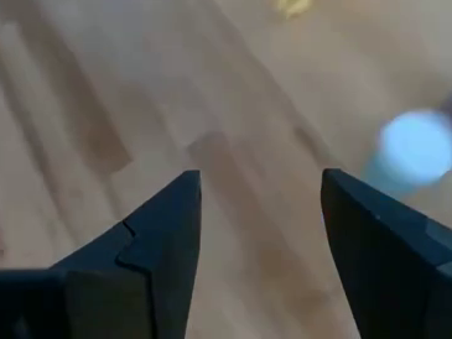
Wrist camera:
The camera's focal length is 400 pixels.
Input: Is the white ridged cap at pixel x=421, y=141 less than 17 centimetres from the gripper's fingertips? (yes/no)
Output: yes
